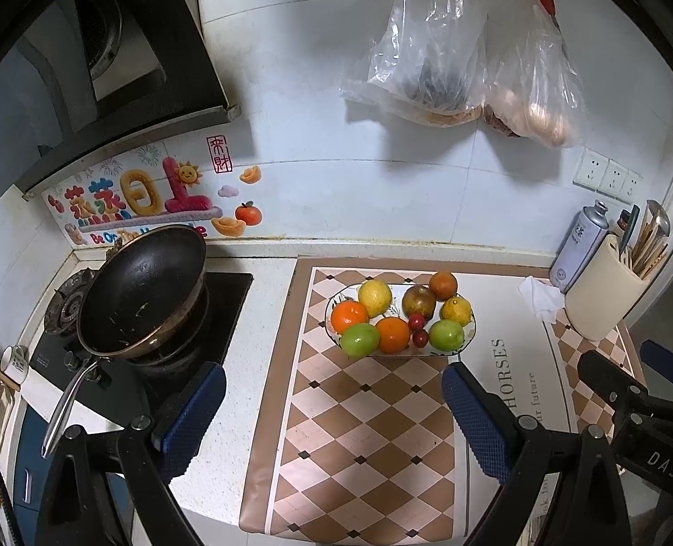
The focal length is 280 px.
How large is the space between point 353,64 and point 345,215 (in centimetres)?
29.8

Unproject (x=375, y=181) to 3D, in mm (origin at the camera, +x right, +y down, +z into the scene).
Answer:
(73, -171, 491)

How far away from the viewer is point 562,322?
0.460 metres

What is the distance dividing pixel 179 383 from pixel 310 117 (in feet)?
1.681

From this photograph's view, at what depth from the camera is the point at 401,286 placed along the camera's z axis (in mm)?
520

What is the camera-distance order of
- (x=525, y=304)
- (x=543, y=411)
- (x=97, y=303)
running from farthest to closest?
(x=525, y=304) → (x=97, y=303) → (x=543, y=411)

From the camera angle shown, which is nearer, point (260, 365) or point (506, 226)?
point (260, 365)

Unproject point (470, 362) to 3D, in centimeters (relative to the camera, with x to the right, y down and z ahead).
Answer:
(23.5, 15.4, 42.8)

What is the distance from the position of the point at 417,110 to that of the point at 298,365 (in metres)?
0.441

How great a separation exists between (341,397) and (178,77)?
536mm

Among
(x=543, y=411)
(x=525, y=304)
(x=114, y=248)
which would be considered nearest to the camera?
(x=543, y=411)

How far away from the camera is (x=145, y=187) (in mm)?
514

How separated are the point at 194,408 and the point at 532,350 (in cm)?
56.2

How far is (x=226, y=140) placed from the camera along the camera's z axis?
1.446ft

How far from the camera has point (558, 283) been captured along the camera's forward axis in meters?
0.515

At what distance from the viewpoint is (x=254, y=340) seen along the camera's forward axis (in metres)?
0.481

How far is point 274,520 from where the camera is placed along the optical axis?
10.37 inches

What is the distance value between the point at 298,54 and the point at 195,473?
26.18 inches

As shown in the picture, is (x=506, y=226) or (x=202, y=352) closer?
(x=202, y=352)

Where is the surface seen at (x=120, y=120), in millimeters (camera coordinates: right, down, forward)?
(-370, -269, 314)

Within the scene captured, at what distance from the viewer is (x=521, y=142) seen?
1.256ft

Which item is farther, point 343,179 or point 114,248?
point 114,248

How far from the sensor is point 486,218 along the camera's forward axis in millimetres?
518
